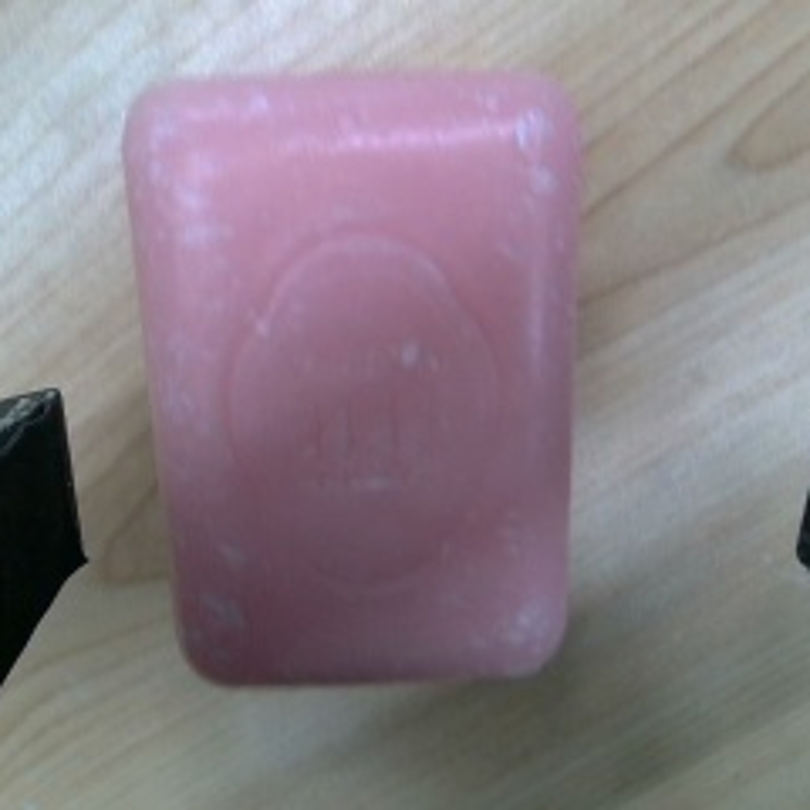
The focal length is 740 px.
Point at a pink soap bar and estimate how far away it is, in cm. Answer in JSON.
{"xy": [352, 207], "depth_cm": 8.1}
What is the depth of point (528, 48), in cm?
10.5
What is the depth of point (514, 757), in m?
0.134
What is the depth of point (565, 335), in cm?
8.7
